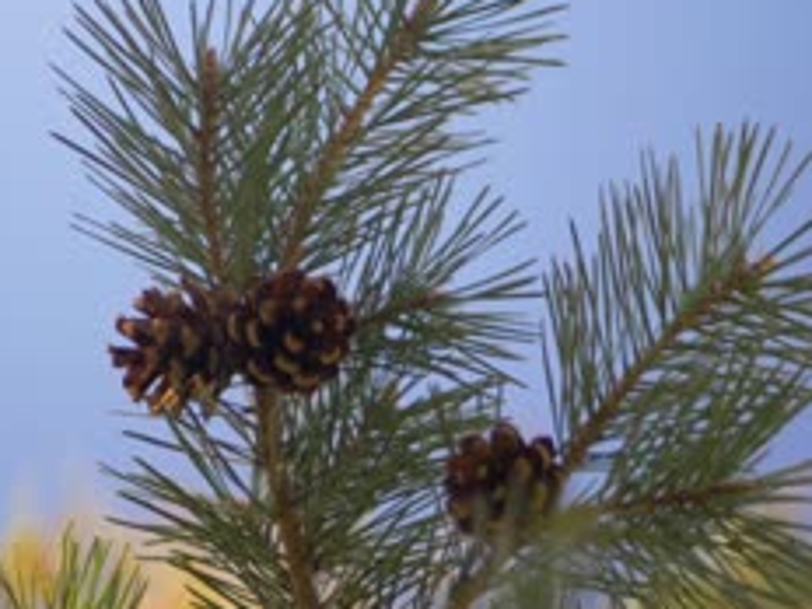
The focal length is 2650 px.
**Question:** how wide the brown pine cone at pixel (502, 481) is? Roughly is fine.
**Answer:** It's about 4 centimetres across.

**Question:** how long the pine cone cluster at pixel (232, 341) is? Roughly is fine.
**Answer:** Approximately 8 centimetres.

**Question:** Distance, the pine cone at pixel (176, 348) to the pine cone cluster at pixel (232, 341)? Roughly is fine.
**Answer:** Somewhere around 3 centimetres.

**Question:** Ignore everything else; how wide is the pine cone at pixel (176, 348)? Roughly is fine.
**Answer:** Close to 4 centimetres.

